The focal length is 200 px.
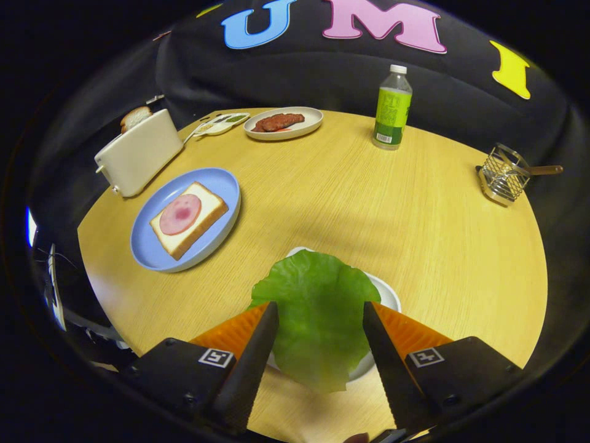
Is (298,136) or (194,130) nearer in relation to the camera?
(298,136)

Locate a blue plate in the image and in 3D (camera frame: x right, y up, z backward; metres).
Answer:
(222,179), at (-0.122, 0.079, -0.314)

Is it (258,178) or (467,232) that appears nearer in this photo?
(467,232)

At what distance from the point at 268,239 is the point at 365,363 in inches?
7.89

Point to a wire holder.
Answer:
[503,177]

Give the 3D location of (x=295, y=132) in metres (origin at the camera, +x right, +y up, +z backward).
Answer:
(-0.006, 0.219, -0.397)

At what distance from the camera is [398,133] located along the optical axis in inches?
12.39

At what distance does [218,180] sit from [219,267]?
6.55 inches

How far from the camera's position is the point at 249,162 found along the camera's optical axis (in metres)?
0.38

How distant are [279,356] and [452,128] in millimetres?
722

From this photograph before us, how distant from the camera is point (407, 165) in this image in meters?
0.32

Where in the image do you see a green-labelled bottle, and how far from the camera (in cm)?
(391, 107), 26.9 cm

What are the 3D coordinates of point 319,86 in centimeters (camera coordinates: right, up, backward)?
(5.5, 50.2, -50.8)

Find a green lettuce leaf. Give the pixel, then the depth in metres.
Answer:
[319, 320], 0.139 metres

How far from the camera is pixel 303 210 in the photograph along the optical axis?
28.2 centimetres

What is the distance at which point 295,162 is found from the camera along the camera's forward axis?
0.36 metres

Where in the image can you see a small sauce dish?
(222, 123)

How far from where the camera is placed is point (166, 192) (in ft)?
1.02

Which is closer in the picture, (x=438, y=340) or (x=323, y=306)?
(x=438, y=340)

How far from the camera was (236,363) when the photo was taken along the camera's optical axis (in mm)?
68

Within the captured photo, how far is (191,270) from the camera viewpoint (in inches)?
9.67

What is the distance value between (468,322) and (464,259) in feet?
0.32

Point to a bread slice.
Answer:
[135,117]
